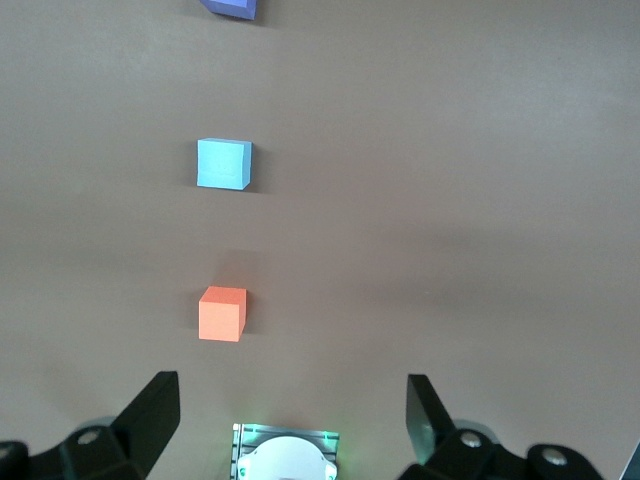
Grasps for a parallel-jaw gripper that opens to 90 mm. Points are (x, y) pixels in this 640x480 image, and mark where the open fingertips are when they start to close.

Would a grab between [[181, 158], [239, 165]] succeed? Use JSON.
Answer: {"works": false, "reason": "finger_hits_object"}

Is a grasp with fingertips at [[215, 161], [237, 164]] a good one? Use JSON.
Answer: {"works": false, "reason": "too_narrow"}

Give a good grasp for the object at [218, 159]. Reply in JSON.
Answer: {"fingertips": [[197, 160], [255, 165]]}

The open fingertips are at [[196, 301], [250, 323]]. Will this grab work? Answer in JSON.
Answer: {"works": true}

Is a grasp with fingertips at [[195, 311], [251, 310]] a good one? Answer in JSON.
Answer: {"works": true}

